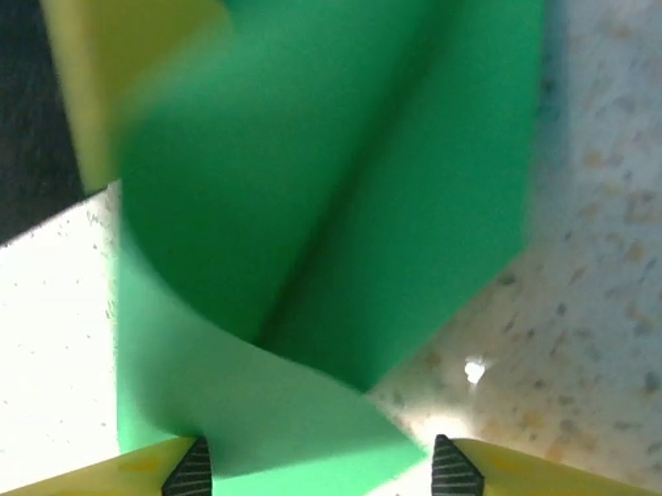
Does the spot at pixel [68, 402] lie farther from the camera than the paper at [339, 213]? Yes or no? yes
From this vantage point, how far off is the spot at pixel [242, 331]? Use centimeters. Its depth is about 10.9 cm.
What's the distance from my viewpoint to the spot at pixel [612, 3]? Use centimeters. Roughly 7.0 cm.
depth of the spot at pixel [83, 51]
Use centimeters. 6.3 cm.
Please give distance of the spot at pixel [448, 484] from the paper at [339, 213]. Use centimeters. The distance is about 5.2 cm.
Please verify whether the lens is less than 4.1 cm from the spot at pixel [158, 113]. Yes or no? no
